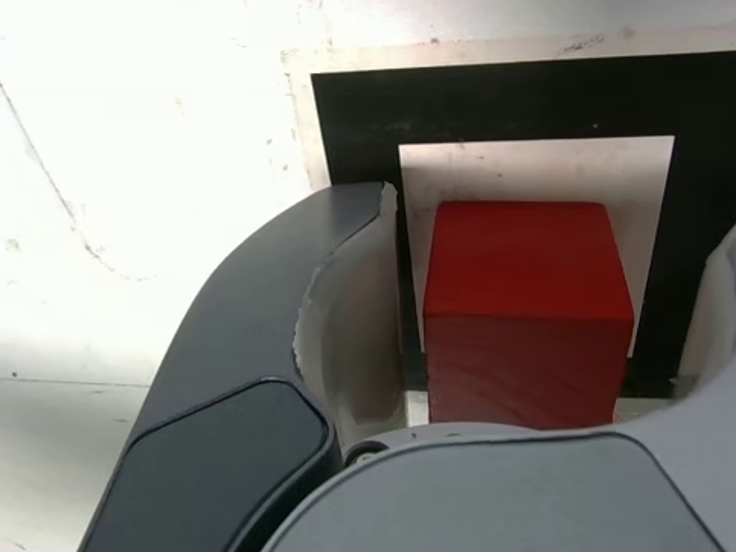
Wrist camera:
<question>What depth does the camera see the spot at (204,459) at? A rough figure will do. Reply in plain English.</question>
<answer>The depth is 69 mm.</answer>
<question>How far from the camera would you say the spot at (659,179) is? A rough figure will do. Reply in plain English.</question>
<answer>About 133 mm.</answer>
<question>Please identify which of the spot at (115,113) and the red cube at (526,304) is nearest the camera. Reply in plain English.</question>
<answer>The nearer one is the red cube at (526,304).</answer>
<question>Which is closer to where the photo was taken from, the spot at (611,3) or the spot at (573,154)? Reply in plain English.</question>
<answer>Pretty sure it's the spot at (611,3).</answer>
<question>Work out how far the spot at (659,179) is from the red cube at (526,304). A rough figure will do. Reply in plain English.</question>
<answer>Somewhere around 48 mm.</answer>
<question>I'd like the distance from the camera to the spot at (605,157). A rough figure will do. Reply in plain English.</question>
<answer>It's 132 mm away.</answer>
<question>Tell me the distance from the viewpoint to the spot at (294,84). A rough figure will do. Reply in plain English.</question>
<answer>It's roughly 133 mm from the lens.</answer>
